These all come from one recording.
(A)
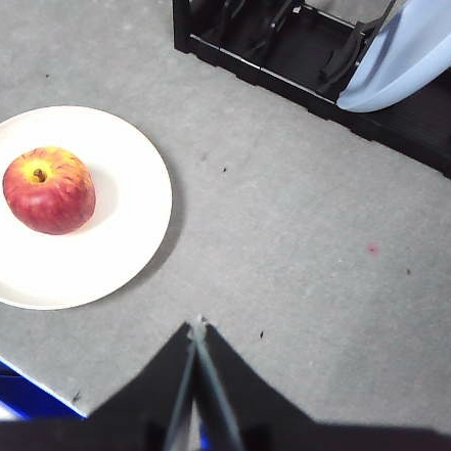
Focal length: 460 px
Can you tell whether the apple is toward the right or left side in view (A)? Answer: left
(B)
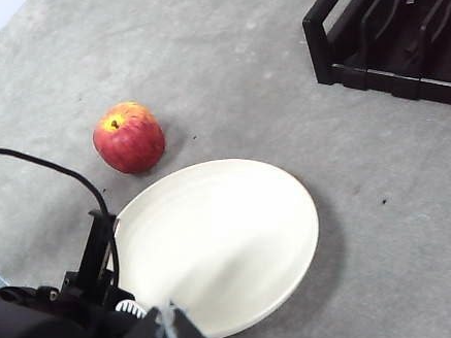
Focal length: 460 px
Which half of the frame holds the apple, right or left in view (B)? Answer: left
